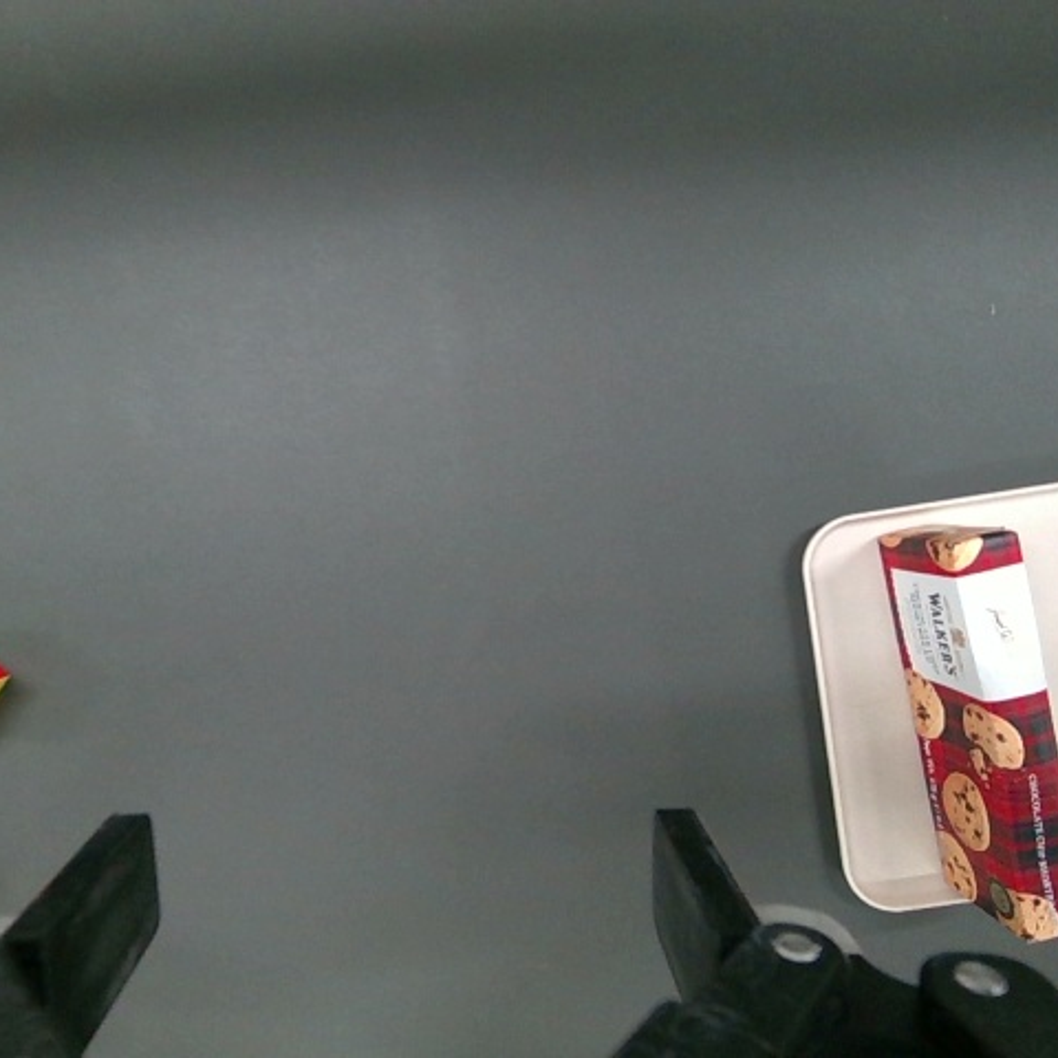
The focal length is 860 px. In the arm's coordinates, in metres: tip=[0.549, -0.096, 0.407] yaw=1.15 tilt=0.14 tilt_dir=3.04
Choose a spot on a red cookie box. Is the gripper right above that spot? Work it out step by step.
Red cookie box: pixel (955, 583)
Spot straight below the gripper: (466, 599)
Offset right in the picture ~ 0.278 m
Offset up in the picture ~ 0.015 m
Picture right, in the arm's axes = (cos(yaw), sin(yaw)) = (cos(1.15), sin(1.15)) = (0.408, 0.913)
Picture up, in the arm's axes = (-sin(yaw), cos(yaw)) = (-0.913, 0.408)
Move = offset right * picture right + offset up * picture up = 0.278 * (0.408, 0.913) + 0.015 * (-0.913, 0.408) = (0.100, 0.260) m
Target = tip + move = (0.549, -0.096) + (0.100, 0.260) = (0.649, 0.164) m
Length of the move = sqrt(0.100**2 + 0.260**2) = 0.279 m
Lined up (within 0.02 m)? 0.279 >= 0.02, so no
